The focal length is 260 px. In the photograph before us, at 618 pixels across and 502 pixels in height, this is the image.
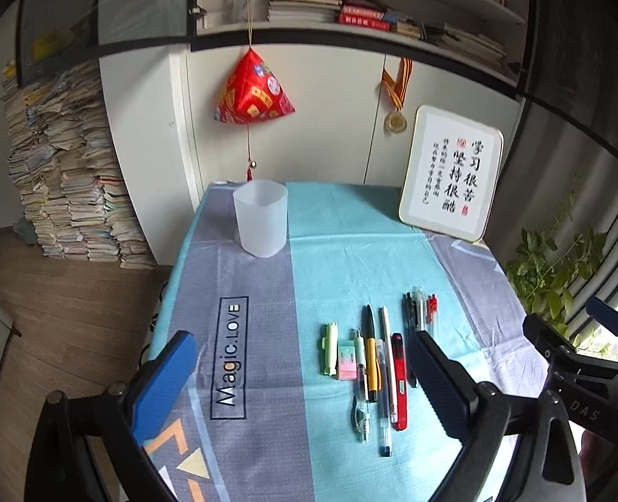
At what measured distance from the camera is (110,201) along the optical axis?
31.95 inches

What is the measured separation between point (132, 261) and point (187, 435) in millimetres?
1066

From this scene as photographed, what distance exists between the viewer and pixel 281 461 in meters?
0.194

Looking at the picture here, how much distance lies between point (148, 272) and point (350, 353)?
3.440ft

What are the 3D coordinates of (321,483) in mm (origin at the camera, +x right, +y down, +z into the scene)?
(13, 227, 179)

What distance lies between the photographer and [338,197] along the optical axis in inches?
21.12

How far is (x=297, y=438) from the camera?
8.47 inches

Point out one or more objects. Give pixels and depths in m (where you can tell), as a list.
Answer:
- pink eraser (348,359): 0.280 m
- red utility knife (399,382): 0.260 m
- red ornament (253,89): 0.479 m
- green highlighter (328,348): 0.287 m
- translucent cup (262,223): 0.354 m
- clear blue-tipped pen (384,407)

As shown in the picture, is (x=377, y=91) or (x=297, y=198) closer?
(x=297, y=198)

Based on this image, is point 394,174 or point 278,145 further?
point 394,174

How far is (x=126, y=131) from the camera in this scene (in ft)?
1.832

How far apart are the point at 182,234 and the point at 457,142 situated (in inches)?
33.96

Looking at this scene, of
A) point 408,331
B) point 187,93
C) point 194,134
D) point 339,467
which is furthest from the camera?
point 194,134

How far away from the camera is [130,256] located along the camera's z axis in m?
0.993

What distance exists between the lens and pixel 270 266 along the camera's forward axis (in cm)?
38.6

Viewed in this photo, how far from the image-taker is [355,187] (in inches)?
22.41

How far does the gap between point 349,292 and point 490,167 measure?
1.257 ft

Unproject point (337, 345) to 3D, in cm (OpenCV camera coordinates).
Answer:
(3.4, 11.3, 29.7)
